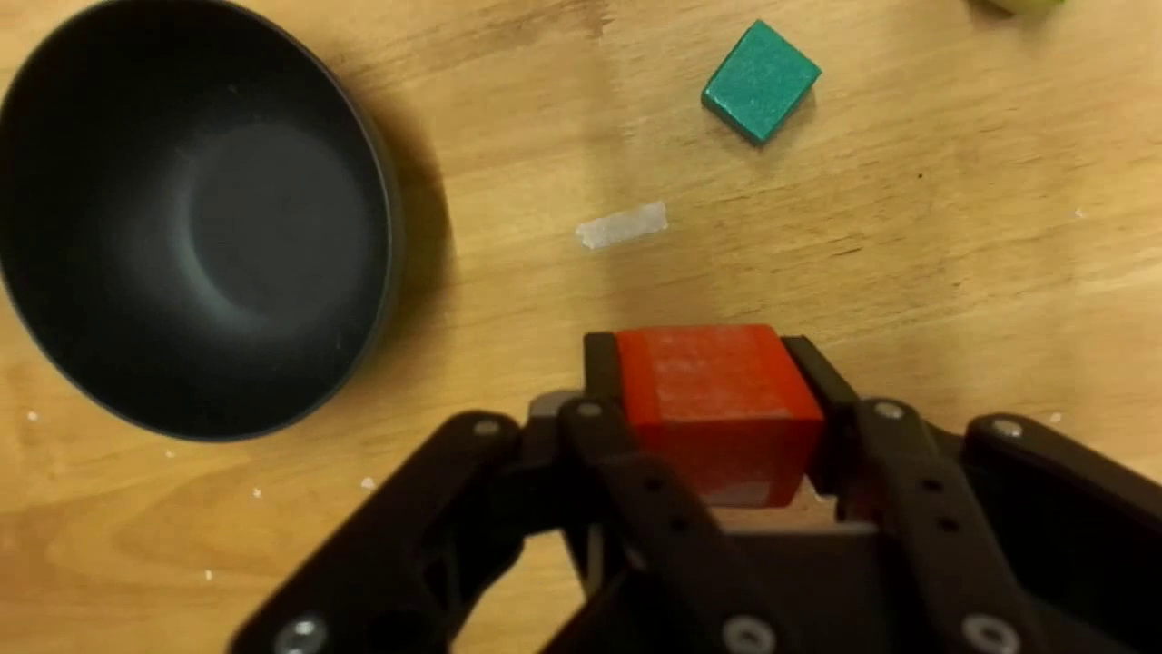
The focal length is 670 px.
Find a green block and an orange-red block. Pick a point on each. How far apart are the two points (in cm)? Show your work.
Green block: at (762, 82), depth ≈ 25.7 cm
Orange-red block: at (713, 378), depth ≈ 14.0 cm
Gap in the image plane ≈ 11.3 cm
Depth gap = 25.7 − 14.0 = 11.7 cm
Distance = √(gap in the image plane² + depth gap²) = √(11.3² + 11.7²) = 16.3 cm
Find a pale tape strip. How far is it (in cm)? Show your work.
Pixel: (624, 224)
Opposite edges: (579, 239), (666, 214)
Apparent size = √((666 − 579)² + (239 − 214)²) = 91 px
Actual size ≈ 4.0 cm
Distance from the camera = focal length × actual size / apparent size = 670 × 4.0 / 91 = 29.5 cm
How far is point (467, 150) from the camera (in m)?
0.302
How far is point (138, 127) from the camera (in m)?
0.292
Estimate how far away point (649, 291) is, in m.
0.300
